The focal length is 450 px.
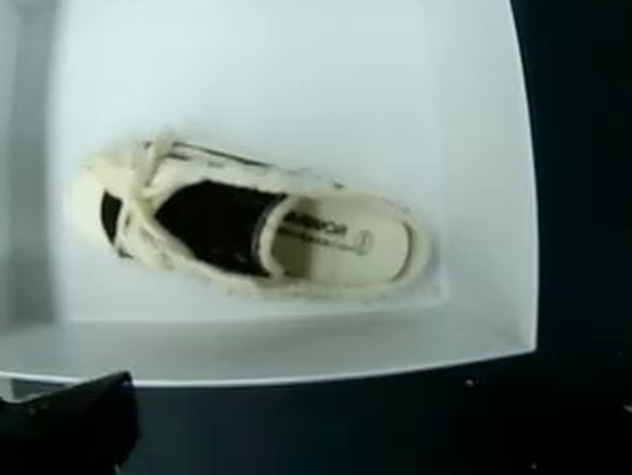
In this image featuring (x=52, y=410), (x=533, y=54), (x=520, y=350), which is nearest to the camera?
(x=52, y=410)

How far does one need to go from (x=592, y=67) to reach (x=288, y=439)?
44.5 cm

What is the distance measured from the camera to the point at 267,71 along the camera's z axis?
0.337 meters

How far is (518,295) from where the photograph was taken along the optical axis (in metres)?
0.229

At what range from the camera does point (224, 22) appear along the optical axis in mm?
333

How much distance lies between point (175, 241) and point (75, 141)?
15.6 cm

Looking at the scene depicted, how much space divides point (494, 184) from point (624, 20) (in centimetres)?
32.2

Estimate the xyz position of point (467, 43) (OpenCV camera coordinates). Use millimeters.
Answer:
(101, -128, 268)

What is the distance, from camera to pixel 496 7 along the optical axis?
217 mm

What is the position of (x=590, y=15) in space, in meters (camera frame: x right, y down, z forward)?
(0.282, -0.223, 0.355)

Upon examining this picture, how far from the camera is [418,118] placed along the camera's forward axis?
345 mm

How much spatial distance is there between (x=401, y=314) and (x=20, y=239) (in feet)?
1.059

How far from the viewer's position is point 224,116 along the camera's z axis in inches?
13.23

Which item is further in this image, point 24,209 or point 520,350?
point 24,209

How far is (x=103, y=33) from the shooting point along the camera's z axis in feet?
1.073

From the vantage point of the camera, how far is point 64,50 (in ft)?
1.068

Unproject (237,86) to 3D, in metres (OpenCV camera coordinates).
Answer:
(-0.061, -0.119, 0.336)

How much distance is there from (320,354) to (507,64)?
191 millimetres

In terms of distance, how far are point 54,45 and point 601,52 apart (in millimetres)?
521

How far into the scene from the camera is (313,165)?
0.341m

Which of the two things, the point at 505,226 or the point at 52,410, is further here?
the point at 505,226

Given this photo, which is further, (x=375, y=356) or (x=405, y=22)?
(x=405, y=22)

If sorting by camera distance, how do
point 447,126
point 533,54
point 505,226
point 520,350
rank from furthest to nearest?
point 533,54
point 447,126
point 505,226
point 520,350
